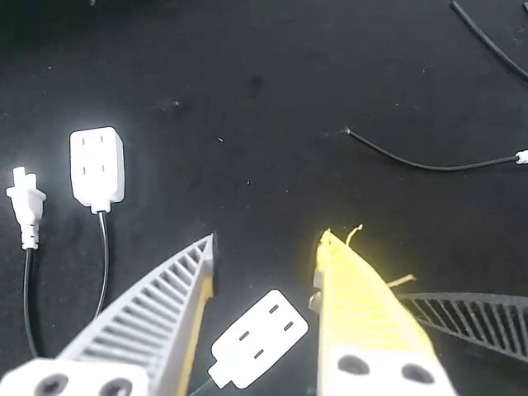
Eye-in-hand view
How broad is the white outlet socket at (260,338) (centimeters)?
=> 3.2 cm
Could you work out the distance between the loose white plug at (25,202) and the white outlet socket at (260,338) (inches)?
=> 6.8 in
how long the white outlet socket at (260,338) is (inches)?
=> 2.4 in
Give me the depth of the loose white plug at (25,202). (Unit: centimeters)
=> 24.5 cm
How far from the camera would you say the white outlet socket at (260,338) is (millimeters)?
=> 219 mm
